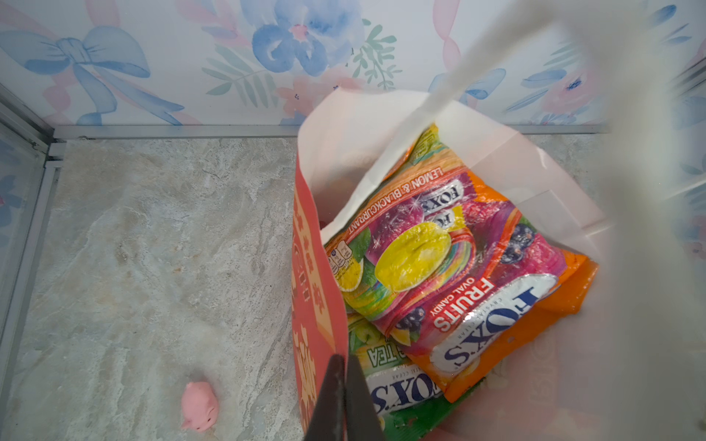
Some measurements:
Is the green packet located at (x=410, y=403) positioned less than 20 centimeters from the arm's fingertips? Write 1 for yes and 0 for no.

1

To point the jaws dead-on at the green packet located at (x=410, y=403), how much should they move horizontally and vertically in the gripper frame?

right 4.3 centimeters, down 8.7 centimeters

